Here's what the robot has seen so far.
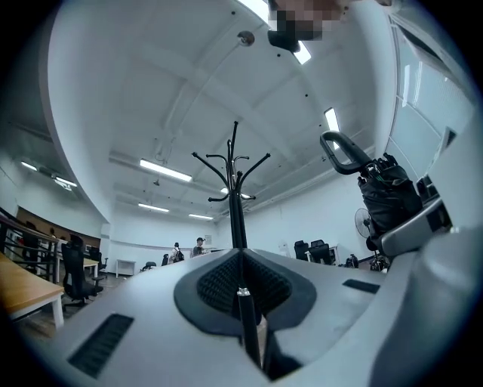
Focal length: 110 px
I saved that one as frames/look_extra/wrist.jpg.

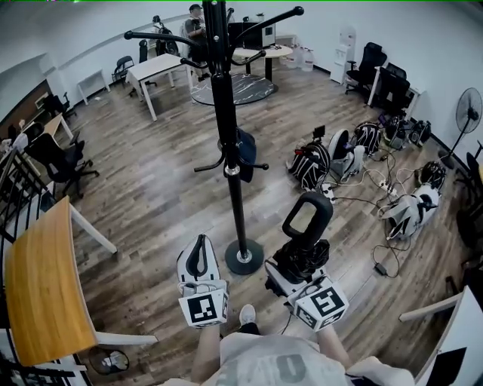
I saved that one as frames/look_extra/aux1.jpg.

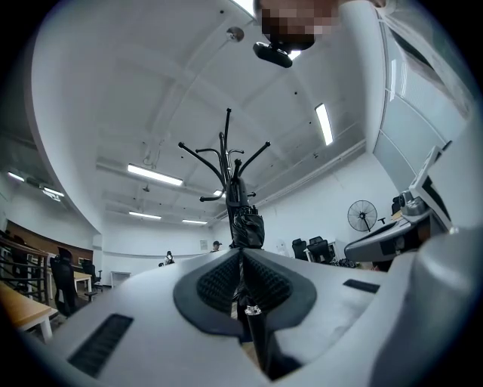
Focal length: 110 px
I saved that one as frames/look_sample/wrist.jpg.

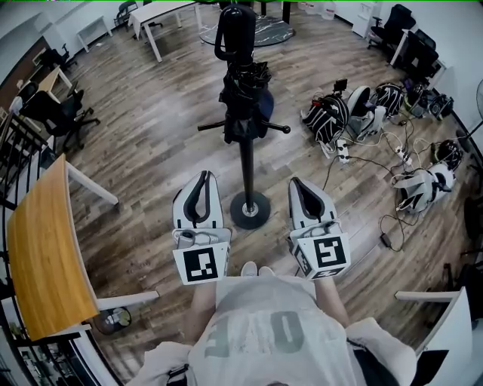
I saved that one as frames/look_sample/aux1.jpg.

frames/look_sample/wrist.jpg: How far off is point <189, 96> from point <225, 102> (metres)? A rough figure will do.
approx. 0.5 metres

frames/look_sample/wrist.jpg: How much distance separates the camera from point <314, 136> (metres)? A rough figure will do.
approx. 2.1 metres

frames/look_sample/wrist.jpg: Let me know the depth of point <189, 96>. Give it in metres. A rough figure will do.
approx. 1.2 metres

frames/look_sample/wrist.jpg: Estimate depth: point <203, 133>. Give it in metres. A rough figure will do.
approx. 1.7 metres

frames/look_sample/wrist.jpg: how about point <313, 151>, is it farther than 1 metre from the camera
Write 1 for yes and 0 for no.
1

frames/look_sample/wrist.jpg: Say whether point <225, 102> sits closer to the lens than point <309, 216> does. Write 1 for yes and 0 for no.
1

